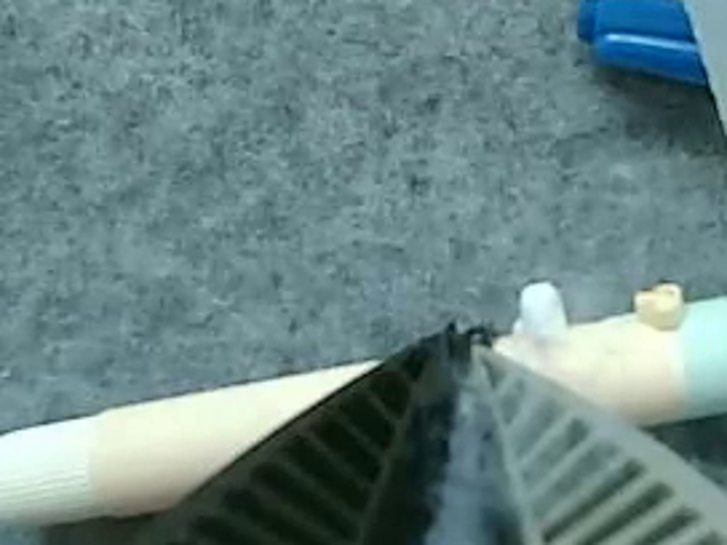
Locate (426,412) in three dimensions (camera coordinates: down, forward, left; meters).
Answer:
(0.014, 0.119, -0.006)

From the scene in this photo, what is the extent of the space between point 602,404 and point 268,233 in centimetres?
4.5

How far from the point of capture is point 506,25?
141 mm

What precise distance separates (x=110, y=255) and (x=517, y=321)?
5.0 cm

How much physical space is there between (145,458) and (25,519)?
16 mm

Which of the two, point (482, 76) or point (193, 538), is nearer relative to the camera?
point (193, 538)

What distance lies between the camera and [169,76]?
0.15 metres

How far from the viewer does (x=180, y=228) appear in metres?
0.15

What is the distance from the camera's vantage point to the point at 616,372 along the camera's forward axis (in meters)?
0.13

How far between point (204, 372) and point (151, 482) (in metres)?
0.01

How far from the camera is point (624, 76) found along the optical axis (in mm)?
138

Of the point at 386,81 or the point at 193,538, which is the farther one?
the point at 386,81

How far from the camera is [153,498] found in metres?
0.14

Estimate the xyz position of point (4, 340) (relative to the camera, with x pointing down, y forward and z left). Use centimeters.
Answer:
(0.8, 15.1, 4.3)

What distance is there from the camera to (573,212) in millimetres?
138

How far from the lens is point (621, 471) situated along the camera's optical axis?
0.10 metres

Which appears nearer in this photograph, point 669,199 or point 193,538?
point 193,538
